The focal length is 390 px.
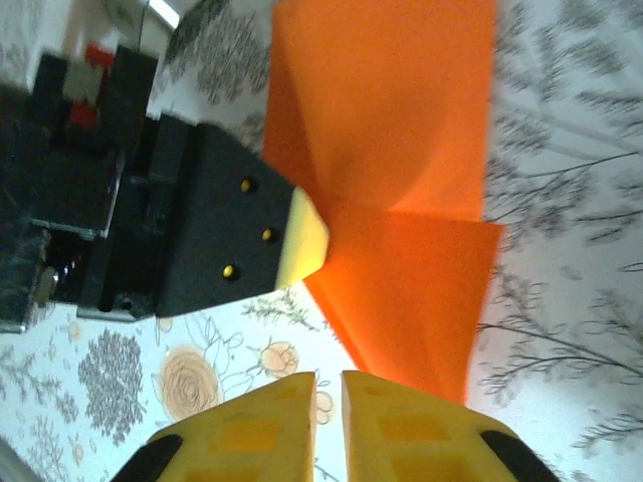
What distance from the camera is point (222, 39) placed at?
0.646ft

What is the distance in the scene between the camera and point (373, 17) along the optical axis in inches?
6.33

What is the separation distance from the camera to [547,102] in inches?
5.19

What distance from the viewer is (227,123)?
0.193 metres

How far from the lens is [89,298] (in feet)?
0.349

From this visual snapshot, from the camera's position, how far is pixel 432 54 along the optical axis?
149mm

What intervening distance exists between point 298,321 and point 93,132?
11.1 cm

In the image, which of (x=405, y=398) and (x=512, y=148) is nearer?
(x=405, y=398)

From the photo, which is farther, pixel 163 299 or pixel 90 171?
pixel 163 299

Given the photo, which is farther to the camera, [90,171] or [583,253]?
[583,253]

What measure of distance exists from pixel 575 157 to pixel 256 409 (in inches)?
4.91

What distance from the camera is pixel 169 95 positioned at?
21.2 centimetres

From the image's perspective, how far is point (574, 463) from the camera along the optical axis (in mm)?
124

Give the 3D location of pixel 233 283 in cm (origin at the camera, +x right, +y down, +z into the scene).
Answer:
(-2.8, 1.3, 12.1)

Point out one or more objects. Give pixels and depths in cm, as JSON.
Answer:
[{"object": "paper", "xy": [401, 151], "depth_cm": 14.9}]

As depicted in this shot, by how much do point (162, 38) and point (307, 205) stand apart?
7.1cm

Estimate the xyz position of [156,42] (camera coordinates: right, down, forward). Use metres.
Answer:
(-0.054, -0.064, 0.125)

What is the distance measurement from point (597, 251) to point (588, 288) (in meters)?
0.012
